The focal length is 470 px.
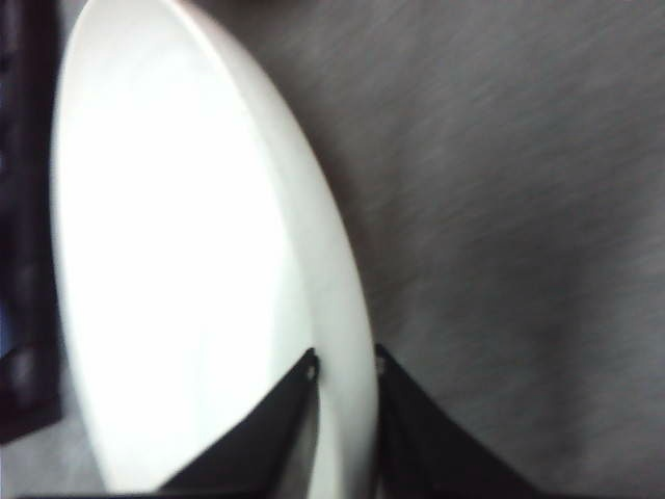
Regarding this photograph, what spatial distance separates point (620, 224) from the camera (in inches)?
4.29

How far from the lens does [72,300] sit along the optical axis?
0.233 meters

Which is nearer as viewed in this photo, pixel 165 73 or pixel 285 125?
pixel 285 125

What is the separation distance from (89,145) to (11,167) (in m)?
0.066

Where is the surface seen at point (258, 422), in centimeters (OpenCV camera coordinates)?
(-1.6, 3.2, 8.8)

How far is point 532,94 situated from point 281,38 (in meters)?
0.086

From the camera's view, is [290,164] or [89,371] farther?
[89,371]

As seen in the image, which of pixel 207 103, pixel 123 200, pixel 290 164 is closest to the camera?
pixel 290 164

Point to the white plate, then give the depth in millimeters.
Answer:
[188,259], 205 millimeters

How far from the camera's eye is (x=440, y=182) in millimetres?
133

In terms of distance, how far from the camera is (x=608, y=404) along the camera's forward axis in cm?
11.5

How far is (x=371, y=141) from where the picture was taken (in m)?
0.144

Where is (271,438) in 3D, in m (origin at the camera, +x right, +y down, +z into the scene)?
(-0.013, 0.033, 0.082)

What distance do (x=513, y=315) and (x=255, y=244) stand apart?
92 millimetres

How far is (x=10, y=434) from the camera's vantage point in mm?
273

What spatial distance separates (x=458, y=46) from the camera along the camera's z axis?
4.91 inches

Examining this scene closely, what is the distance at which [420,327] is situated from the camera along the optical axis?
14.3 cm

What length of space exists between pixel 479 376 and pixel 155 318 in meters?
0.157
